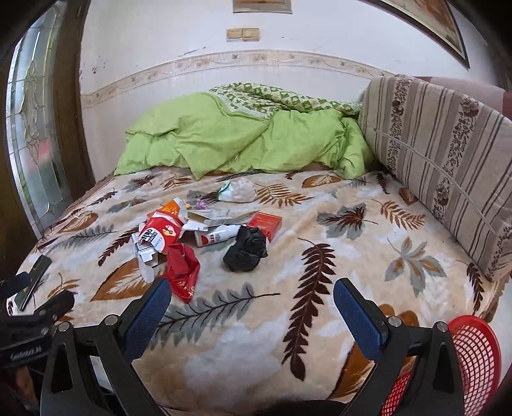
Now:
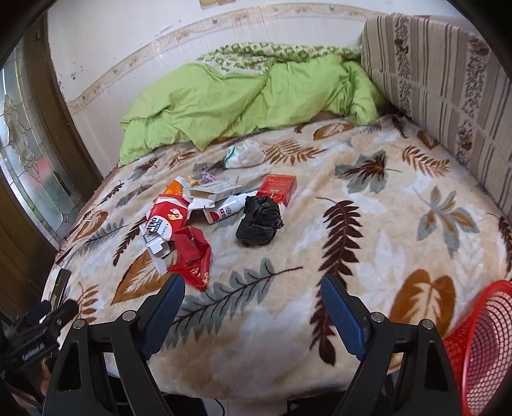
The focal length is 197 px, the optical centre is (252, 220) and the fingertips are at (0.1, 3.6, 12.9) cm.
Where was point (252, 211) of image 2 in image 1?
[243, 239]
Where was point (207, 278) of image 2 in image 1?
[193, 291]
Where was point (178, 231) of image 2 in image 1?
[171, 245]
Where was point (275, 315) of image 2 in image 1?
[251, 331]
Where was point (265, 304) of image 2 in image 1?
[243, 321]
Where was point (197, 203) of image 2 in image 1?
[192, 224]
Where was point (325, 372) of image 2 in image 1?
[295, 386]
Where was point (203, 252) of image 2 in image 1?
[191, 269]
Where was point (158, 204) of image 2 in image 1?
[154, 218]
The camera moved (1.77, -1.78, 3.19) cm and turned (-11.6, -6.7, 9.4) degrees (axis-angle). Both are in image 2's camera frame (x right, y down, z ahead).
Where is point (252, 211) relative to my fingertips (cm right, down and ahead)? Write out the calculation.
Match in image 1: (243, 239)
Lens distortion: small
Corrected for the turn = (243, 239) rotated by (11.6, 6.7, -9.4) degrees = (266, 198)
Shift in x = 266 - 252 = 14 px
Pixels from centre = 266 - 252 = 14 px
Depth = (focal length · move right - pixels from centre · move ahead) / shift = (197 · 1.77 - 14 · 3.19) / 14 = (348.69 - 44.66) / 14 = 304.03 / 14 = 21.7 cm
Right of the camera = (x - centre x) · depth / focal length = (252 - 252) · 21.7 / 197 = 0.0 cm
Down from the camera = (y - centre y) · depth / focal length = (211 - 220) · 21.7 / 197 = -1.0 cm
Offset = (right, down, depth) - fingertips = (0.0, -1.0, 21.7) - (0.1, 3.6, 12.9) = (-0.1, -4.6, 8.8) cm
Between the fingers? no
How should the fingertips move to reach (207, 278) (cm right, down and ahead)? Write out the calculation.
Match in image 1: (193, 291)
Lens distortion: too large to triangulate
Estimated depth ≈ 22.6 cm
Right of the camera ≈ -5.4 cm
Down from the camera ≈ 6.9 cm
Offset = (right, down, depth) - fingertips = (-5.4, 6.9, 22.6) - (0.1, 3.6, 12.9) = (-5.5, 3.3, 9.7) cm
Between the fingers? no
